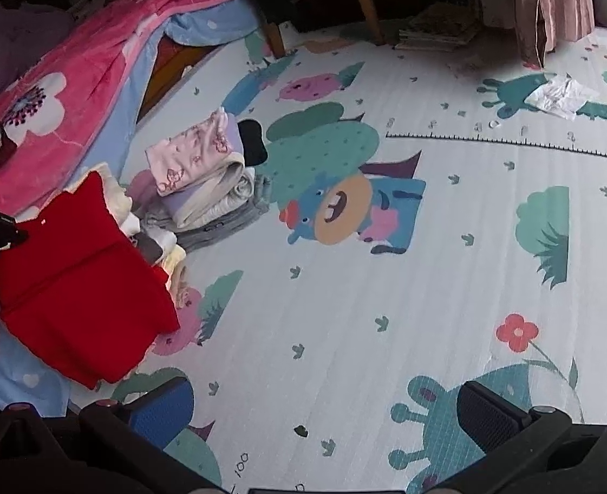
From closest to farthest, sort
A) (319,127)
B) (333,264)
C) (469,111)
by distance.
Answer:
(333,264) < (469,111) < (319,127)

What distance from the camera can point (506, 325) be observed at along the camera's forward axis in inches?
19.93

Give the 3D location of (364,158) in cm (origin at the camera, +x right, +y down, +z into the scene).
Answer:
(12.4, -18.7, 82.5)

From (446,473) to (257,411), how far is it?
29.0 centimetres

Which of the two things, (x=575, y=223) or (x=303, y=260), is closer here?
(x=575, y=223)

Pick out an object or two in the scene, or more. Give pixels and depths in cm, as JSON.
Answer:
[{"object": "folded red garment", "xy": [81, 277], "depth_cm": 56.5}, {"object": "pink flowered blanket", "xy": [77, 83], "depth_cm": 74.0}, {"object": "bare play mat", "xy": [438, 257], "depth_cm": 61.6}, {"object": "white crumpled paper", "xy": [561, 94], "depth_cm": 74.5}]

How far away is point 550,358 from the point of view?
1.483 feet

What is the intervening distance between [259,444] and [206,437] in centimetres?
9.5

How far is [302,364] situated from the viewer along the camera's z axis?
590mm

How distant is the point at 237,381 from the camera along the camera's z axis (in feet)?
2.006

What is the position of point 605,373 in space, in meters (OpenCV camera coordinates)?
(0.399, 0.158, 0.406)

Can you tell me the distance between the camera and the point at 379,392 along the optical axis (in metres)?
0.520

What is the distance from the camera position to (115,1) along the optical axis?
1.114 meters

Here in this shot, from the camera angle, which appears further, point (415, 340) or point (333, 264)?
point (333, 264)

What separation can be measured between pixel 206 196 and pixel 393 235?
335 millimetres

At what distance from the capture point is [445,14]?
3.521ft

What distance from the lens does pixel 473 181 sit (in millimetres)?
683

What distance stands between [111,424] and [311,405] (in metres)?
0.504
